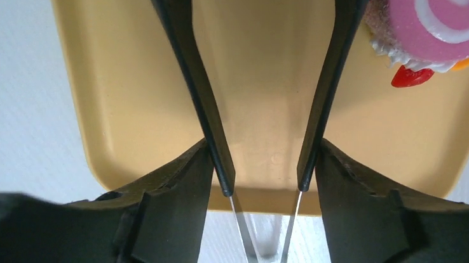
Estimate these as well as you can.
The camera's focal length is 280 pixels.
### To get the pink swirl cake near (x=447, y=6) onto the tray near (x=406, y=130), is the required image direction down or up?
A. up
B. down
B.

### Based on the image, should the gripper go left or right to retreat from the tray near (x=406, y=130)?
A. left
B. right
A.

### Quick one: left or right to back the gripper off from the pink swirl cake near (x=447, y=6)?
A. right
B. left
B.

